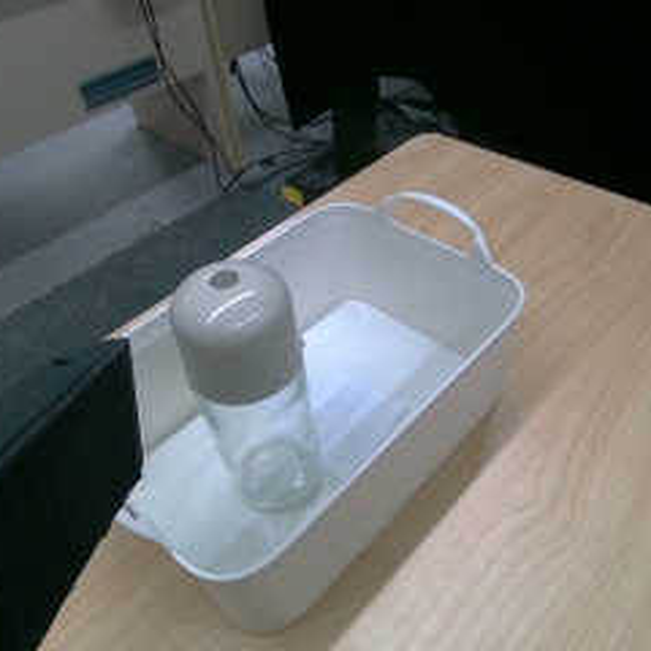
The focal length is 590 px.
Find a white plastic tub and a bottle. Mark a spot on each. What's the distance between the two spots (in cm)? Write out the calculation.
White plastic tub: at (408, 305), depth: about 46.0 cm
Bottle: at (231, 310), depth: about 26.7 cm
Difference in the image plane: about 10.3 cm
Depth difference = 46.0 - 26.7 = 19.3 cm
Straight-line distance = sqrt(difference in the image plane^2 + depth difference^2) = sqrt(10.3^2 + 19.3^2) = 21.9 cm
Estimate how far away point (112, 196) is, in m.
1.80
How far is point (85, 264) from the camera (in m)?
1.58
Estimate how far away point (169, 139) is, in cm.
202.5
